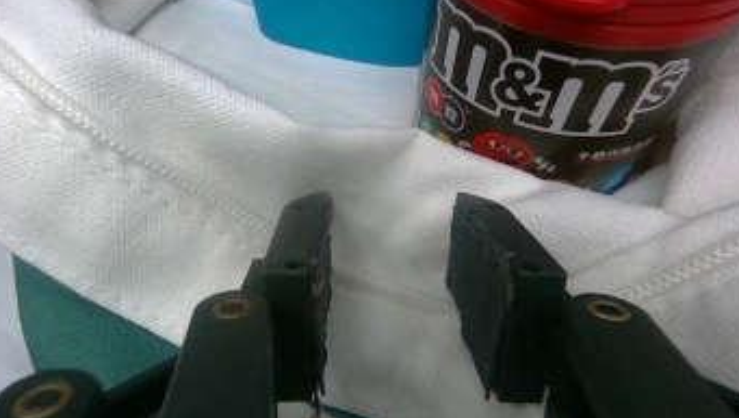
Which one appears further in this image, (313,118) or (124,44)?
(313,118)

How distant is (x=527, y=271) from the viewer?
0.068 meters

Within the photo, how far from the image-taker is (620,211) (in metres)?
0.099

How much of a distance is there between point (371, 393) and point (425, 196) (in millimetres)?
44

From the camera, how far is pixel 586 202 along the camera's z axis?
3.95 inches

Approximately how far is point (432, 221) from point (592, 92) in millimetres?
39

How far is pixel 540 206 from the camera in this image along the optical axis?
0.322 ft

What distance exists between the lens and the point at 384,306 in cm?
9.9

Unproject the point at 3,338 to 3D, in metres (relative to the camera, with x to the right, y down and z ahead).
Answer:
(-0.092, 0.033, 0.112)

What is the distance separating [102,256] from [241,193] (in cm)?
3.1

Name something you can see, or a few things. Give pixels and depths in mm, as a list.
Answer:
- white cloth bag [102, 172]: 93 mm
- red-lidded candy jar [555, 74]: 91 mm

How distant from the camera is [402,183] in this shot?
0.099m

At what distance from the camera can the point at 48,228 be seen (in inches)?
3.61

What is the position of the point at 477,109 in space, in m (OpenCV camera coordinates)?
(0.024, -0.022, 0.107)

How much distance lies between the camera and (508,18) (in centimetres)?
8.8

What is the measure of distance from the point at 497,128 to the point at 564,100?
0.016 m
